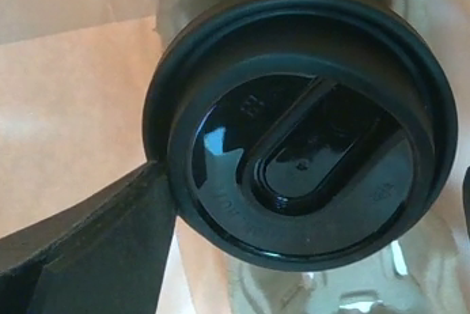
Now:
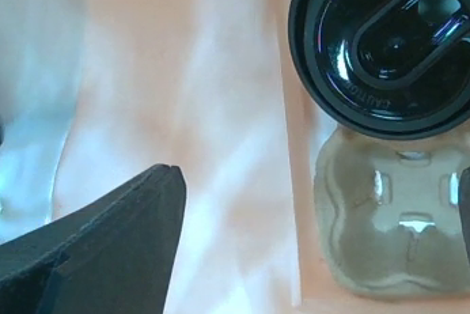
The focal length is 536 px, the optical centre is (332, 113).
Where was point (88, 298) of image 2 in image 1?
on the gripper
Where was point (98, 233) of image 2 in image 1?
on the gripper
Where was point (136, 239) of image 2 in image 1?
on the gripper
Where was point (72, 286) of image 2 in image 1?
on the gripper
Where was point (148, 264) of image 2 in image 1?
on the gripper
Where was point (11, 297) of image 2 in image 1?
on the gripper
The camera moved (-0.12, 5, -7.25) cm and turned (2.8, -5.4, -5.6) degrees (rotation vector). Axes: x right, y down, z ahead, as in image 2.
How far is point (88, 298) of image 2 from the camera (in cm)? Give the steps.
Same point in image 1: it moves with the camera, so can't triangulate
Depth by eye ≈ 8.9 cm
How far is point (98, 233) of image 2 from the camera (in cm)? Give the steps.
Same point in image 1: it moves with the camera, so can't triangulate
Depth by eye ≈ 9.5 cm
